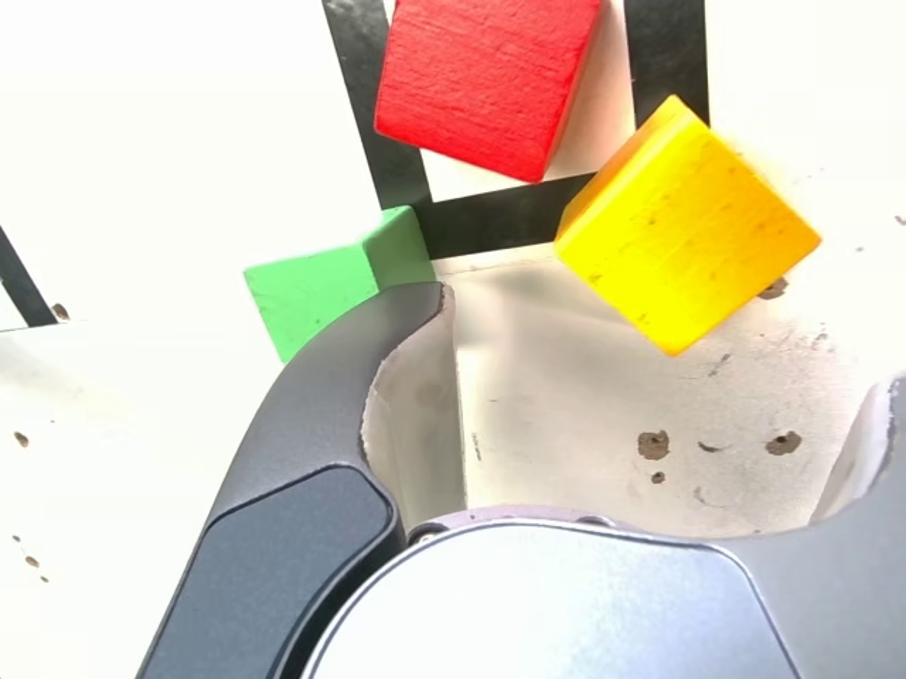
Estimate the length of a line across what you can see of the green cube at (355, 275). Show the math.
Physical size ≈ 5.3 cm
Edges: (262, 317), (424, 246)
Apparent size = √((424 - 262)² + (317 - 246)²) = 177 px
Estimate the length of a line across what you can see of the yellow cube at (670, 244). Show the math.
Physical size ≈ 3.9 cm
Edges: (613, 304), (747, 167)
Apparent size = √((747 - 613)² + (304 - 167)²) = 192 px
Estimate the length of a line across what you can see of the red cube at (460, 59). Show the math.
Physical size ≈ 4.0 cm
Edges: (389, 37), (572, 93)
Apparent size = √((572 - 389)² + (93 - 37)²) = 191 px
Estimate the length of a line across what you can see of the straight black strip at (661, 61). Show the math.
Physical size ≈ 1.8 cm
Edges: (631, 63), (706, 59)
Apparent size = √((706 - 631)² + (63 - 59)²) = 75 px
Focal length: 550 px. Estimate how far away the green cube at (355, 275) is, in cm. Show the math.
Distance = focal length · physical size / apparent size = 550 · 5.3 / 177 = 16.5 cm
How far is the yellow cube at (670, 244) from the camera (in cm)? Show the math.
Distance = focal length · physical size / apparent size = 550 · 3.9 / 192 = 11.2 cm
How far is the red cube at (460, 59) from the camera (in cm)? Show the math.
Distance = focal length · physical size / apparent size = 550 · 4.0 / 191 = 11.5 cm
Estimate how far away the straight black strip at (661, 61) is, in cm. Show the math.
Distance = focal length · physical size / apparent size = 550 · 1.8 / 75 = 13.2 cm
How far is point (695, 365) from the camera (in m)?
0.174
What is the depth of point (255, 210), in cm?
19.1
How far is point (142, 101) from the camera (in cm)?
18.4
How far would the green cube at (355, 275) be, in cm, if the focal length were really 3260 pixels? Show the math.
Distance = focal length · physical size / apparent size = 3260 · 5.3 / 177 = 97.6 cm
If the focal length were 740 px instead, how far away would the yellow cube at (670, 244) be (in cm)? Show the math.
Distance = focal length · physical size / apparent size = 740 · 3.9 / 192 = 15.0 cm
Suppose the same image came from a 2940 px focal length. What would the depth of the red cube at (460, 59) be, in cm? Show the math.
Distance = focal length · physical size / apparent size = 2940 · 4.0 / 191 = 61.6 cm
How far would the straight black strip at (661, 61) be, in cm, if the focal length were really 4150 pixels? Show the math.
Distance = focal length · physical size / apparent size = 4150 · 1.8 / 75 = 99.6 cm
